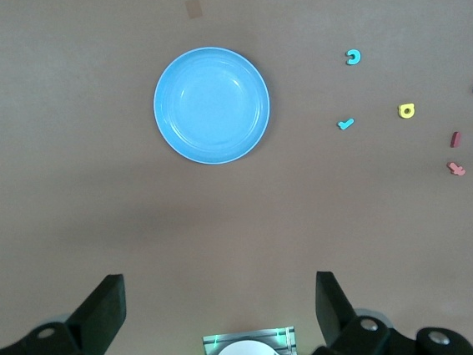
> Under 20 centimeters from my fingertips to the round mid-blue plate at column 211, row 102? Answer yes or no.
No.
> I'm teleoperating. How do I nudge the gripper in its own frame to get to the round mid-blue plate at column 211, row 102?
4.6 centimeters left / 12.4 centimeters up / 41.7 centimeters forward.
